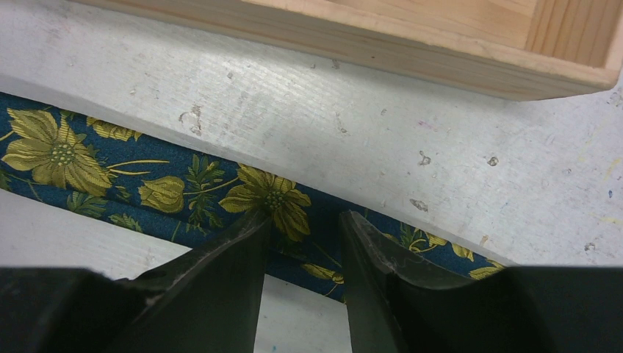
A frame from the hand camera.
1. What depth does the camera see the surface at (116, 19) at?
(a) 6 in
(b) 24 in
(c) 50 in
(d) 12 in
(a) 6 in
2. Is it the case that the surface at (238, 329) is closer to the camera than the surface at (55, 214)?
(a) No
(b) Yes
(b) Yes
3. How much distance separates the camera from the surface at (135, 276)?
(a) 2 in
(b) 4 in
(c) 6 in
(d) 1 in
(c) 6 in
4. need distance the surface at (238, 329) to the surface at (371, 107)
(a) 5 in
(b) 8 in
(c) 14 in
(a) 5 in
5. Depth to the surface at (371, 107), please.
(a) 6 in
(b) 3 in
(a) 6 in
6. Find the depth of the surface at (449, 234).
(a) 11 in
(b) 7 in
(b) 7 in
7. What's the z-distance of the surface at (432, 121) from the camera?
(a) 9 in
(b) 6 in
(b) 6 in
8. Using depth, how far is the surface at (449, 234) from the surface at (135, 276)?
(a) 31 in
(b) 3 in
(c) 7 in
(d) 14 in
(c) 7 in
